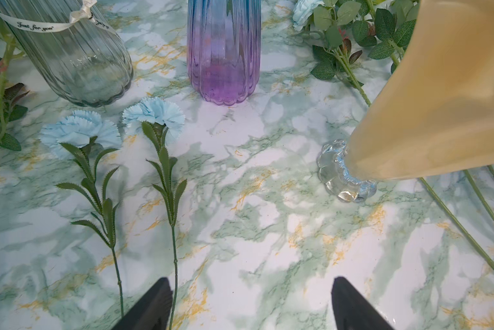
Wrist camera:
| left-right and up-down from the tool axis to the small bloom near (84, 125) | 7.2 inches left, then 0.6 inches up |
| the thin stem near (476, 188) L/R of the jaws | Right |
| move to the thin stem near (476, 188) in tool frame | 13.4 inches right, then 3.5 inches down, then 8.4 inches forward |
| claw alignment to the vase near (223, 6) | 1.1 inches left, then 4.9 inches up |
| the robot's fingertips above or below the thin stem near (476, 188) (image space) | Below |
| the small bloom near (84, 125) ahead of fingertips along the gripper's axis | 6.8 inches |
